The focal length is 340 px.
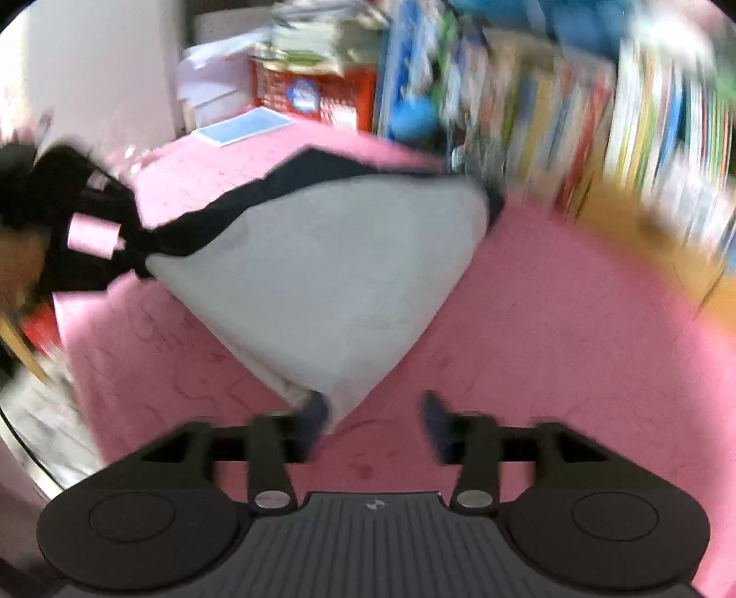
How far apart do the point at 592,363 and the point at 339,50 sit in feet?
1.813

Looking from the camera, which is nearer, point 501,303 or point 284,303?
point 284,303

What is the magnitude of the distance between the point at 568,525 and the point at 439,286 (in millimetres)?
230

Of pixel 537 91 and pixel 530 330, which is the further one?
pixel 537 91

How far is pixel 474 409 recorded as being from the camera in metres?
0.233

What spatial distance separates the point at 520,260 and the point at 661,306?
0.206m

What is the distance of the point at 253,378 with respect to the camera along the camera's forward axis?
234 mm

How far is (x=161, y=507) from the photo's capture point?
0.047m

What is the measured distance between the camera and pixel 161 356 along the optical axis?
0.782 ft

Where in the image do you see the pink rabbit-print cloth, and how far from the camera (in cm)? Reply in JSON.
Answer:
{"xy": [552, 321], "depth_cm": 29.3}

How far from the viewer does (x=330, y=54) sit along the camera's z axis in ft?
1.419

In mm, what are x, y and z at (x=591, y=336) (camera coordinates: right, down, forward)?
(208, 20, 284)

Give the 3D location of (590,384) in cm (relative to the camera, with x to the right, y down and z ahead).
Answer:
(18.5, 5.9, 24.9)

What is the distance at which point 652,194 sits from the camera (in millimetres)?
343

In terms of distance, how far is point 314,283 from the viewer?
9.10 inches

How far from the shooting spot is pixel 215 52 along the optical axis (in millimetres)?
482

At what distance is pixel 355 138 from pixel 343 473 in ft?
1.730
